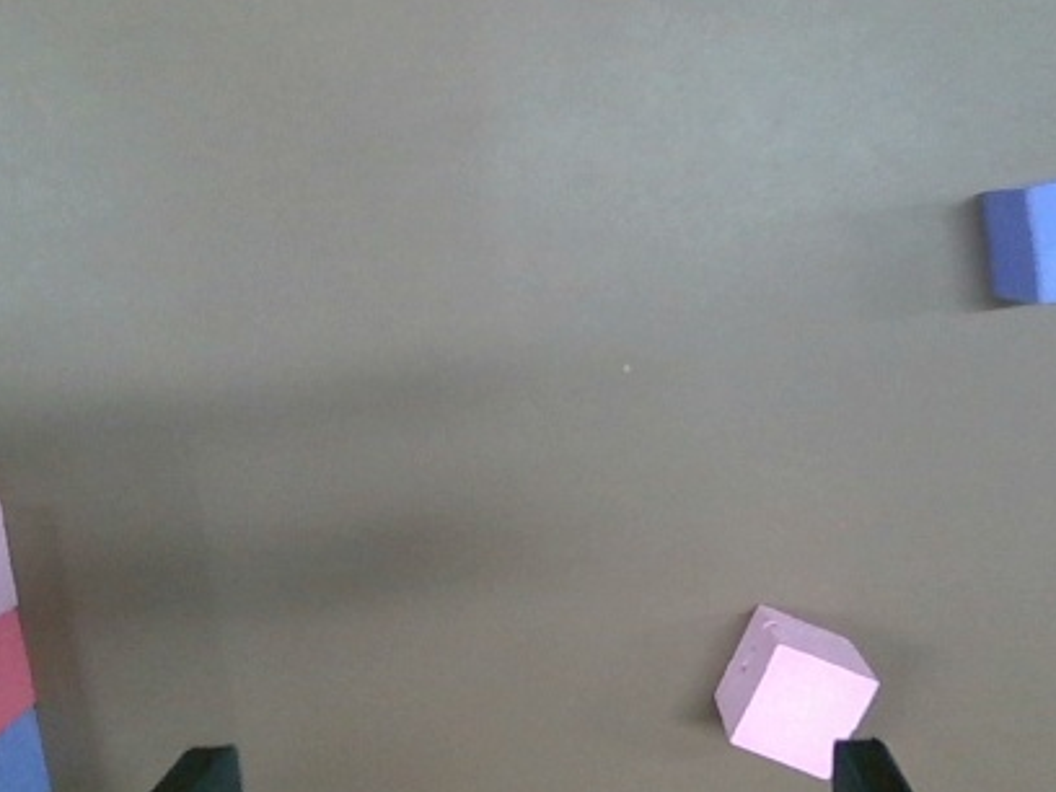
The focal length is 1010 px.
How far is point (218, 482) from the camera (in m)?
0.56
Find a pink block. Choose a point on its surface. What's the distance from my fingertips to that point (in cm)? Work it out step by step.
Where the fingertips would meet: pixel (540, 754), depth: about 16.4 cm
Pink block: pixel (798, 684), depth: about 52.4 cm
Ahead = object depth - fingertip depth = 52.4 - 16.4 = 36.0 cm
Right of the fingertips: about 11.2 cm
Down from the fingertips: about 9.5 cm
Straight-line distance = sqrt(ahead^2 + right^2 + down^2) = sqrt(36.0^2 + 11.2^2 + 9.5^2) = 38.9 cm
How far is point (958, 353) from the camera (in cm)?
55.9
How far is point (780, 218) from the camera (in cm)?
54.6
